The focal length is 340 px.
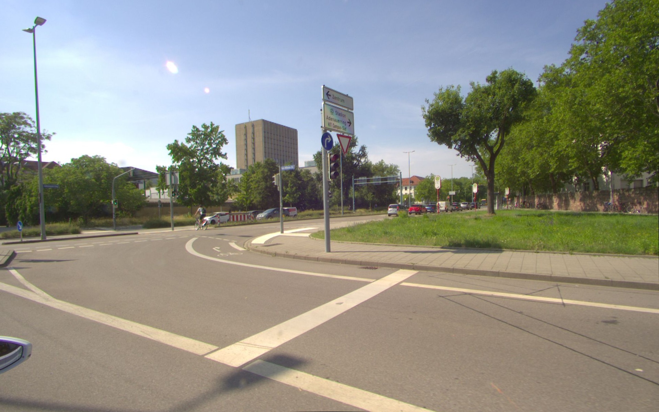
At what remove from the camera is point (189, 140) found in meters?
55.1

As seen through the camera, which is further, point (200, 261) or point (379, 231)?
point (379, 231)

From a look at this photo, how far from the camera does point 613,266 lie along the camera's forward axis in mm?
7747

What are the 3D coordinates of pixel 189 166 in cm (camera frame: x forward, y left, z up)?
(4938, 2058, 644)

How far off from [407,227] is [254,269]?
10385mm

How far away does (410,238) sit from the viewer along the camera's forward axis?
13327 mm

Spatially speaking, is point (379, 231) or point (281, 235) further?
point (281, 235)

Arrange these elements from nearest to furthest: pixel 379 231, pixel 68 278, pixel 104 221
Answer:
pixel 68 278 < pixel 379 231 < pixel 104 221

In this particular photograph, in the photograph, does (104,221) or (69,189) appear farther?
(104,221)

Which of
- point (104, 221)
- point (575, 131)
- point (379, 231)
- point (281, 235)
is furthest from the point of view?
point (104, 221)

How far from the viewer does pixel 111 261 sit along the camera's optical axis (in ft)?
35.0

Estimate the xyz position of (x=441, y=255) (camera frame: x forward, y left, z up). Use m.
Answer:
(9.82, -3.25, -1.22)

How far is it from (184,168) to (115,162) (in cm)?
956

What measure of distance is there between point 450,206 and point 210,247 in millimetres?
56722

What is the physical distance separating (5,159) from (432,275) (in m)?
70.0

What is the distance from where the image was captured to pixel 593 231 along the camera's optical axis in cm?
1240

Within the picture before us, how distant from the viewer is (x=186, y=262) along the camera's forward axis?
403 inches

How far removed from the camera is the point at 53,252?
12.8 meters

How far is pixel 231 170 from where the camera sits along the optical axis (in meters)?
54.5

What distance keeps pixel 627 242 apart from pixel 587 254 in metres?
2.11

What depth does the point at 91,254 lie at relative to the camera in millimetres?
12145

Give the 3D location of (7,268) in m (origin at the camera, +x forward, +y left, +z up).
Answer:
(9.25, 8.84, -1.49)

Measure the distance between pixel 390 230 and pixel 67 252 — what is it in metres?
13.4
